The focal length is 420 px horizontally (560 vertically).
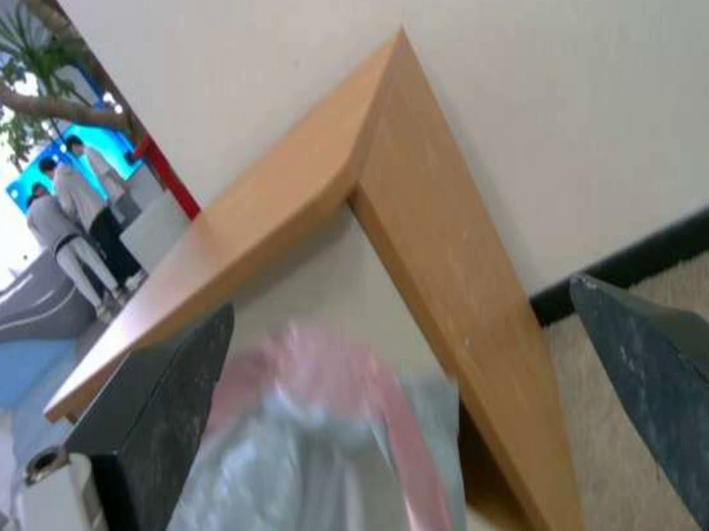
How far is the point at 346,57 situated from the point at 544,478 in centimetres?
47.8

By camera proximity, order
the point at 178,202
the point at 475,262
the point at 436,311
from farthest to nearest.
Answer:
the point at 178,202 → the point at 475,262 → the point at 436,311

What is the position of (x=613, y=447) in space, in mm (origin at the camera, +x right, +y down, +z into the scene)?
(332, 175, 522)

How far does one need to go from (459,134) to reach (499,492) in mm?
392

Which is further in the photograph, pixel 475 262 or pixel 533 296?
pixel 533 296

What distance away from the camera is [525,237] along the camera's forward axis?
68.4cm

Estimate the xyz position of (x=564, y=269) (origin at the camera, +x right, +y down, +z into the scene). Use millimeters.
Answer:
(356, 5, 695)

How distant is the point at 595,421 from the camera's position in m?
0.558

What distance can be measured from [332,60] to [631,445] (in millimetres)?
556

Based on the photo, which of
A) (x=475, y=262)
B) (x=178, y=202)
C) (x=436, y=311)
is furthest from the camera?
(x=178, y=202)

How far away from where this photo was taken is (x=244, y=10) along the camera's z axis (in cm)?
60.0

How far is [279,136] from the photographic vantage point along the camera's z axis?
673 millimetres

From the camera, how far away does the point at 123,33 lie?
0.647m

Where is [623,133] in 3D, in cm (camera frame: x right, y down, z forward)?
(39.4, -14.5, 59.3)

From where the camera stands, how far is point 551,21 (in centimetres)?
54.6

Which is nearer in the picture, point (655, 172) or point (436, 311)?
point (436, 311)

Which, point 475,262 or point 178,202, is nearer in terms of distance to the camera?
point 475,262

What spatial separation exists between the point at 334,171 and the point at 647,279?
60.8 centimetres

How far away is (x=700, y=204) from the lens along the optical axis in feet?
2.033

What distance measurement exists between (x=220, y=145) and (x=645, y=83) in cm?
64.1

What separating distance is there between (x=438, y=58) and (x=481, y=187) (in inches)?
6.53

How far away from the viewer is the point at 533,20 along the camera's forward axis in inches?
21.57

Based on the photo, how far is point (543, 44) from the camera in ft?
1.833
